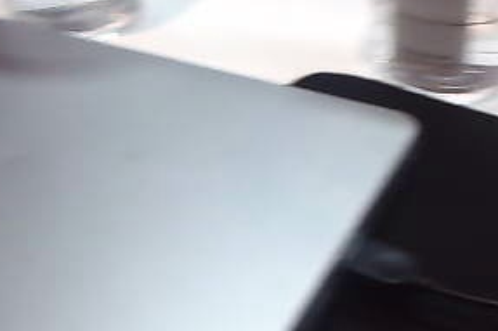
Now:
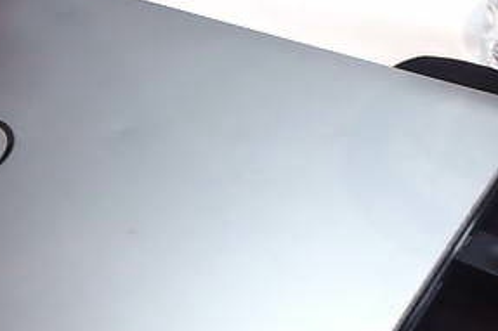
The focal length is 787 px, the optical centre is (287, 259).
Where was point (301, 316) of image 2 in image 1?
out of view
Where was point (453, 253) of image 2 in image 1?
[342, 262]
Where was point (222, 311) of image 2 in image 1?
[115, 330]
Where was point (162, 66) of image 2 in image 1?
[57, 92]
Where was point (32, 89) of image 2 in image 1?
out of view
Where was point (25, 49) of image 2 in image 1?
out of view
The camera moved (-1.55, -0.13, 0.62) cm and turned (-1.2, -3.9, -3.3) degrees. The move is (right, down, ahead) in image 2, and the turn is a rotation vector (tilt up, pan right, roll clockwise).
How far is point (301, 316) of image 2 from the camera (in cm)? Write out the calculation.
Same point in image 1: out of view, so can't triangulate
Depth ~ 20.5 cm
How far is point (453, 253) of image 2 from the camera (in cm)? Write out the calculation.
Same point in image 1: (342, 262)
Lens distortion: small
With the camera's turn undone = (342, 262) rotated by (1.2, 3.9, 3.3) degrees = (396, 250)
Disparity in x = 396 - 453 = -57 px
Pixels from centre = 396 - 287 = 109 px
Depth = (focal length * move right - pixels from centre * move ahead) / disparity = (787 * (-1.55) - 109 * 0.62) / (-57) = (-1219.85 - 67.58) / (-57) = -1287.43 / (-57) = 22.6 cm
